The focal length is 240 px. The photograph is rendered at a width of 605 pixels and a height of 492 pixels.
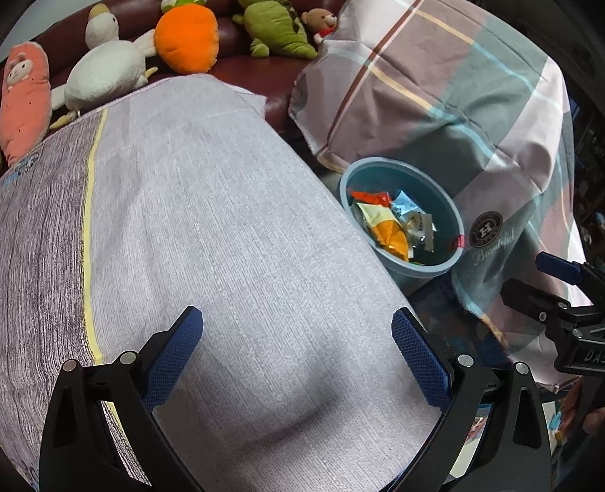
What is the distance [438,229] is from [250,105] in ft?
1.318

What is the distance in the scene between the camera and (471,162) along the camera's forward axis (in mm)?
309

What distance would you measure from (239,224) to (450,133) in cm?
36.8

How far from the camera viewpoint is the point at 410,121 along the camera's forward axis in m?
0.340

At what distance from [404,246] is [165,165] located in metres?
0.350

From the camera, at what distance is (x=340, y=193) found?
13.09 inches

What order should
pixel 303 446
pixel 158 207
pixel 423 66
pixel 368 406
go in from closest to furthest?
pixel 303 446 < pixel 368 406 < pixel 158 207 < pixel 423 66

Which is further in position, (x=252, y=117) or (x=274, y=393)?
(x=252, y=117)

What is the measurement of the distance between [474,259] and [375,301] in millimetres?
263

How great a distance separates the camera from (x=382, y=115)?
0.361 meters

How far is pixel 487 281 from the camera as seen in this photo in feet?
1.066

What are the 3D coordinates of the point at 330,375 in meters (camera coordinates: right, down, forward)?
(0.021, 0.093, 0.152)

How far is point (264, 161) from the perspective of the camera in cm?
25.3

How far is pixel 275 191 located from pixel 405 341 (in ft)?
0.608

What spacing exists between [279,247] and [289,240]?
0.011 m

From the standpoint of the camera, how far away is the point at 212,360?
14.3cm

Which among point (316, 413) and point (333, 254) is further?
point (333, 254)

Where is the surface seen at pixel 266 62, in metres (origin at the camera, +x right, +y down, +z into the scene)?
(-0.121, -0.646, 0.639)

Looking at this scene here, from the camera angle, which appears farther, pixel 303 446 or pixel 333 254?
pixel 333 254

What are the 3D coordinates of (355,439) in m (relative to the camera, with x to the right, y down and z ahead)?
(0.040, 0.141, 0.126)

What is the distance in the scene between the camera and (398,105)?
33.6 centimetres

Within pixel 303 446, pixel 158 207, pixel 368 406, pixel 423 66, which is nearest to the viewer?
pixel 303 446

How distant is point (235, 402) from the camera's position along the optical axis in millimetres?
130
